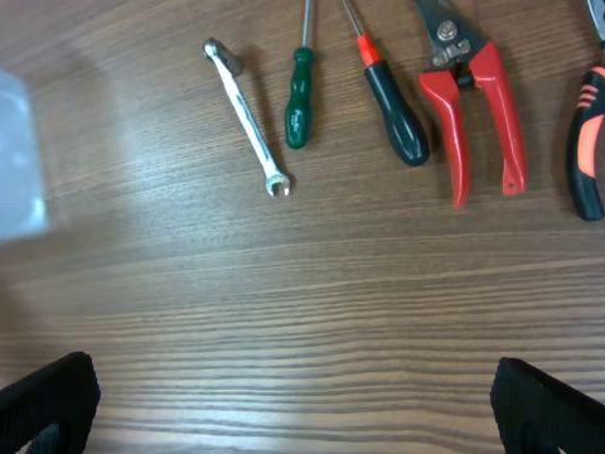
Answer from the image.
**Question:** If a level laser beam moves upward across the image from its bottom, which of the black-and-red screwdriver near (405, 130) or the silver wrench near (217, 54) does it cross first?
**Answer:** the black-and-red screwdriver

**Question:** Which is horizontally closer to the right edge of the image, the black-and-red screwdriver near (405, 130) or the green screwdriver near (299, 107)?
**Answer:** the black-and-red screwdriver

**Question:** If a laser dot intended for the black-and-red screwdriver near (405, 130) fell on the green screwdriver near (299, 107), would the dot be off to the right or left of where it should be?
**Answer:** left

